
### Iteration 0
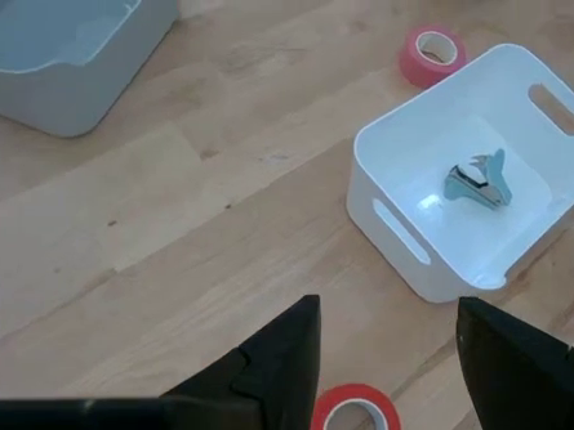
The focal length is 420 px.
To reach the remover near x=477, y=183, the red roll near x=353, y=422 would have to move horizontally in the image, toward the right.

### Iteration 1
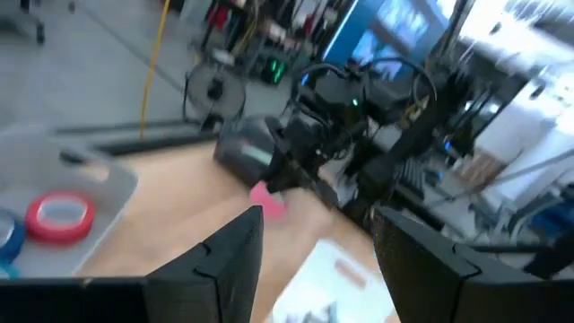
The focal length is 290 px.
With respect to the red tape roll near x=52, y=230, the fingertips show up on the right side of the frame.
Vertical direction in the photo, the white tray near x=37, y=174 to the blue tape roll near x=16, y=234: down.
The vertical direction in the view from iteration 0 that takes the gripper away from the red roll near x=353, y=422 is up.
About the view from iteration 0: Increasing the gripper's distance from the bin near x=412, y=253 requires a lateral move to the left.
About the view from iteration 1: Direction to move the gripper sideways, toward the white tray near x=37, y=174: left.
